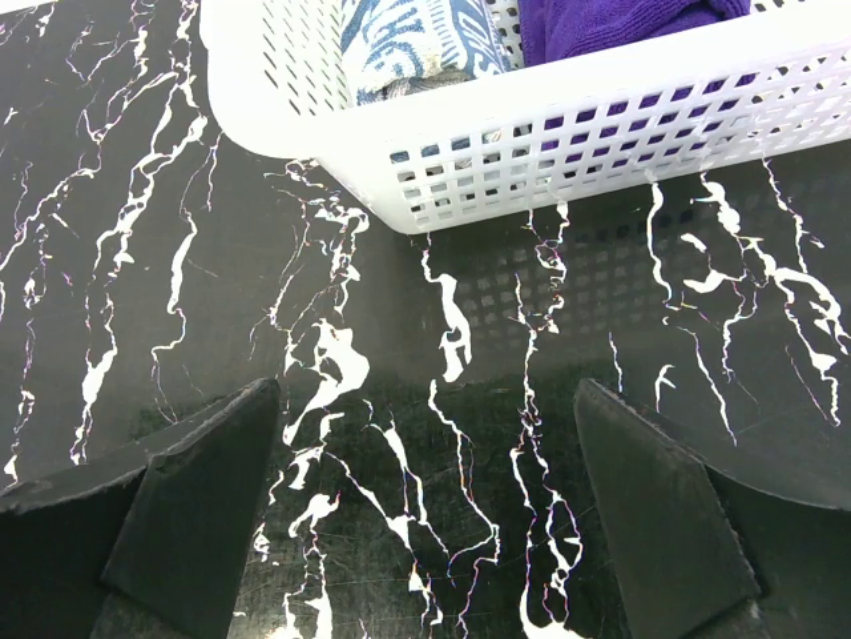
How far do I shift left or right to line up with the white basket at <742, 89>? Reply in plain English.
The left/right gap between the gripper fingers and the white basket measures 10.2 centimetres right.
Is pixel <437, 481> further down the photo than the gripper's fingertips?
Yes.
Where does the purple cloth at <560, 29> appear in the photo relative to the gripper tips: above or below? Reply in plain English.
In the photo, the purple cloth at <560, 29> is above the gripper tips.
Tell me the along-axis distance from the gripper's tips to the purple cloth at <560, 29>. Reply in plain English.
Depth-wise, along the approach, the purple cloth at <560, 29> lies in front of the fingers by 14.8 centimetres.
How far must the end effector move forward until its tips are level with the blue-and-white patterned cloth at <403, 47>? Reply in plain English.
Looking down the gripper's axis, the fingertips are behind the blue-and-white patterned cloth at <403, 47> by 12.4 centimetres.
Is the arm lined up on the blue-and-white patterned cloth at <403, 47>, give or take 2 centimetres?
no
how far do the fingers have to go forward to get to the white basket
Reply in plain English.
Projected onto the approach axis, the distance from the fingertips to the white basket comes to 8.3 centimetres.
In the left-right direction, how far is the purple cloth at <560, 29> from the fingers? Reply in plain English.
With respect to the gripper tips, the lateral displacement of the purple cloth at <560, 29> is 5.6 centimetres right.
